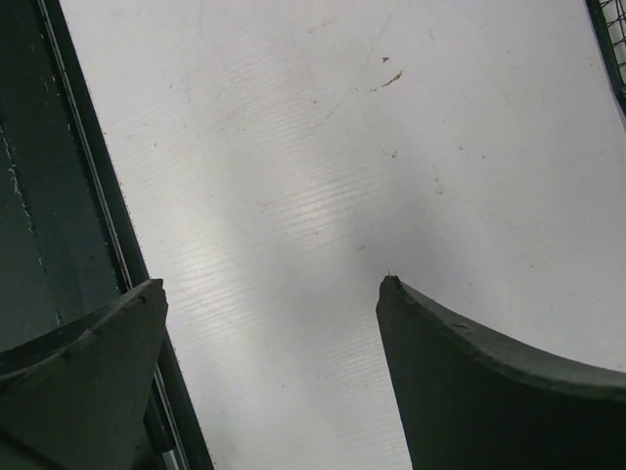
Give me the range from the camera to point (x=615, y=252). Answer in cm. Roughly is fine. 31
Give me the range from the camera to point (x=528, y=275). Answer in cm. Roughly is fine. 31
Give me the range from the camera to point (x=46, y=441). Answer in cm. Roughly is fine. 7
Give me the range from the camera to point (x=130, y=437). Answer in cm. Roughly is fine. 11
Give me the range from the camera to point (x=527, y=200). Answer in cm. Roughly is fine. 31
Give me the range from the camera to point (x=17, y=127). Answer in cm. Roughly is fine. 34
